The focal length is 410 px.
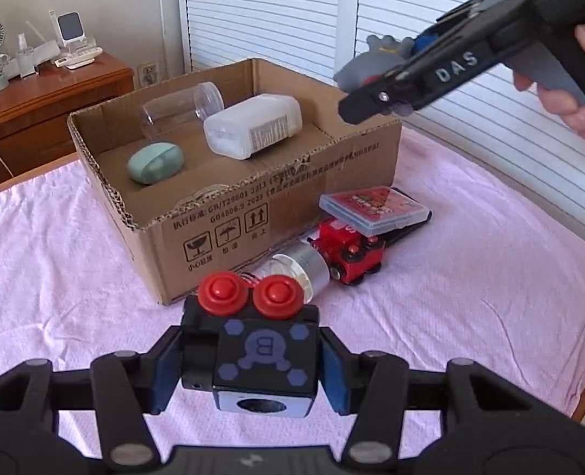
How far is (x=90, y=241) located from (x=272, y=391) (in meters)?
0.276

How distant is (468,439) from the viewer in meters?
0.061

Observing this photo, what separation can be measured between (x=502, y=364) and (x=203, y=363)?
8.88 inches

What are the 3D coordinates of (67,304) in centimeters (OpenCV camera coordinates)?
(-17.3, 5.2, 27.6)

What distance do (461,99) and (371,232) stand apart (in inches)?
18.06

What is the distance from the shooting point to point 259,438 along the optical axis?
21.7cm

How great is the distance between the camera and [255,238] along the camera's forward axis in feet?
0.998

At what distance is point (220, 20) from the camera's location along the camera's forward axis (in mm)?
1087

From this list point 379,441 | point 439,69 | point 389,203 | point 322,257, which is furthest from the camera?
point 389,203

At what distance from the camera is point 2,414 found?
0.057 meters

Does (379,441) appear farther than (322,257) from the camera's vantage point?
No

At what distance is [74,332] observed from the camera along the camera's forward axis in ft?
0.852

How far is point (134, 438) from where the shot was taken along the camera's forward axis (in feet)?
0.198

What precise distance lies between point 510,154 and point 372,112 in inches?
19.48

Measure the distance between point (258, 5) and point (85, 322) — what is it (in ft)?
3.103

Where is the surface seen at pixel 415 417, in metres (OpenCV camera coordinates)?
(0.079, 0.111, 0.227)

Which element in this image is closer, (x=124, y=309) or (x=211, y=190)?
(x=124, y=309)

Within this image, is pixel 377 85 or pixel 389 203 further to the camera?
pixel 389 203

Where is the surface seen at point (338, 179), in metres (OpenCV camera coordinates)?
(0.038, -0.048, 0.328)

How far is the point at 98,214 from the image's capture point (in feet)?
1.174

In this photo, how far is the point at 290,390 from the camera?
0.124 metres

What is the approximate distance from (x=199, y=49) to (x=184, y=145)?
0.994 metres

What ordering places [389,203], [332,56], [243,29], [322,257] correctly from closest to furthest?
[322,257] → [389,203] → [332,56] → [243,29]
